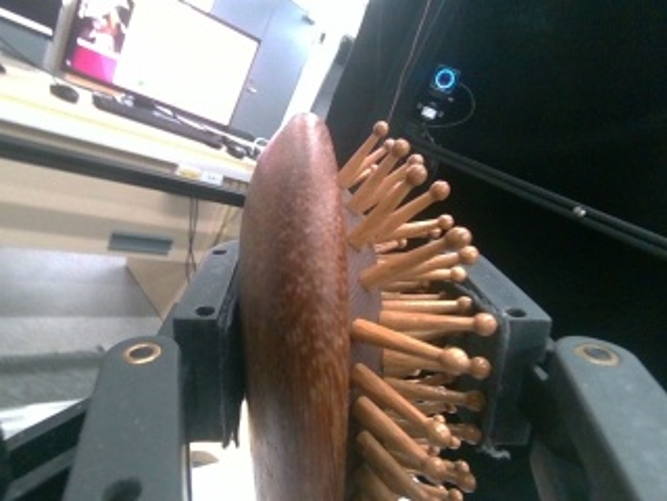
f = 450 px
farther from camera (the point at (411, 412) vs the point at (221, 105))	The point at (221, 105)
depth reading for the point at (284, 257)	7.4 cm
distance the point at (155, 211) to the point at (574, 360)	148.5 cm
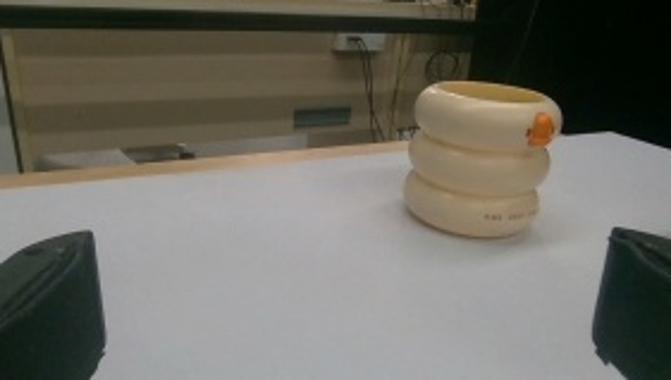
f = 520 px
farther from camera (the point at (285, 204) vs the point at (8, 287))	The point at (285, 204)
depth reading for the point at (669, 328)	7.8 cm
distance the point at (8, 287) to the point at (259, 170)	42.1 cm
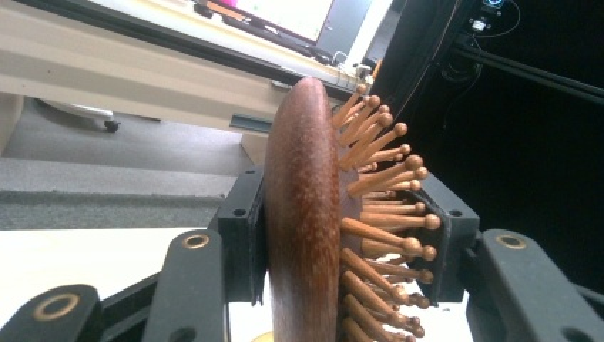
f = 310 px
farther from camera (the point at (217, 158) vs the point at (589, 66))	The point at (217, 158)
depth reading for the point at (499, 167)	114.9 cm
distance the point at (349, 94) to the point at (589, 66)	73.8 cm
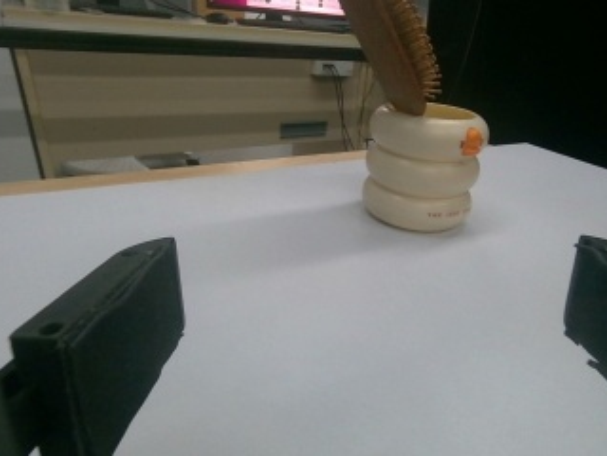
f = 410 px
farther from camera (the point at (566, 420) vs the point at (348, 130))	The point at (348, 130)
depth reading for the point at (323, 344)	22.8 cm
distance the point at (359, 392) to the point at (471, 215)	26.3 cm
